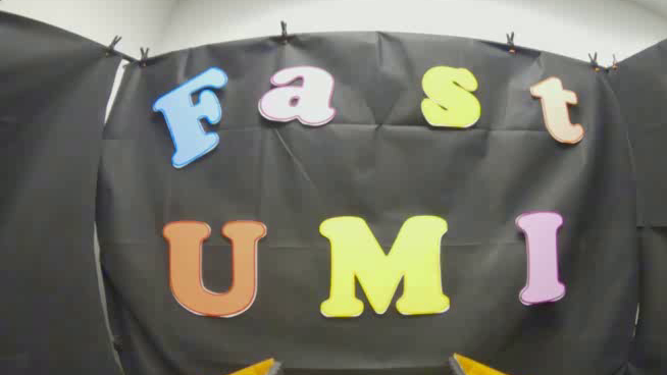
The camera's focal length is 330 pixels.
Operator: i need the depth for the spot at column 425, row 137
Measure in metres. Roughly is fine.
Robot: 0.90 metres
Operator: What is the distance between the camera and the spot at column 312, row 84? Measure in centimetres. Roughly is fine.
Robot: 97 centimetres
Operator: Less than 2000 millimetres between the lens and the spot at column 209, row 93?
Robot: yes
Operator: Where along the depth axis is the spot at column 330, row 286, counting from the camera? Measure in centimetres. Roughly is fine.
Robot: 81 centimetres
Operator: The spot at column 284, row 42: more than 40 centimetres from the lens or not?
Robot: yes
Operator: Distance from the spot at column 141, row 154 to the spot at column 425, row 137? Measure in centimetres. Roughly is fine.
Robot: 90 centimetres
